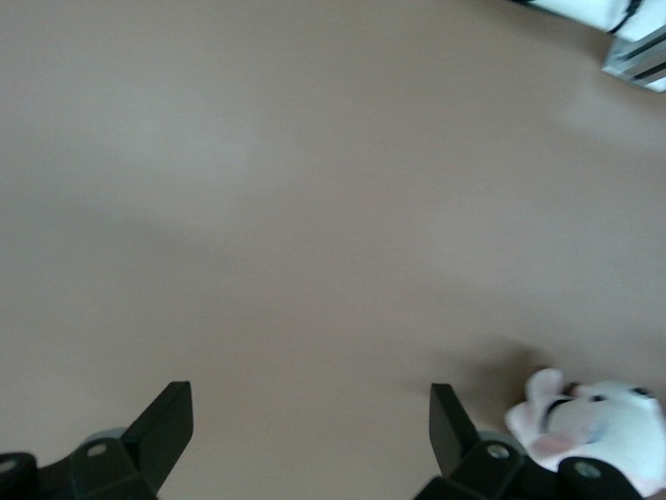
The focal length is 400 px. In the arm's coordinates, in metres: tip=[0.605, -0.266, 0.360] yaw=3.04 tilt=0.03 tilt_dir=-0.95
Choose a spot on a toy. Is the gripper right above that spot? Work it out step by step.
Toy: at (611, 422)
Where the gripper would land: (334, 285)
Gap right in the image ≈ 0.264 m
Gap up in the image ≈ -0.115 m
Image right, in the arm's axes = (cos(yaw), sin(yaw)) = (cos(3.04), sin(3.04)) = (-0.995, 0.101)
Image up, in the arm's axes = (-sin(yaw), cos(yaw)) = (-0.101, -0.995)
Move = gap right · image right + gap up · image up = 0.264 · (-0.995, 0.101) + (-0.115) · (-0.101, -0.995) = (-0.251, 0.141) m
New position = tip + move = (0.605, -0.266) + (-0.251, 0.141) = (0.354, -0.125) m
Distance to move = √((-0.251)² + 0.141²) = 0.288 m
Lined up (within 0.02 m)? 0.288 ≥ 0.02, so no
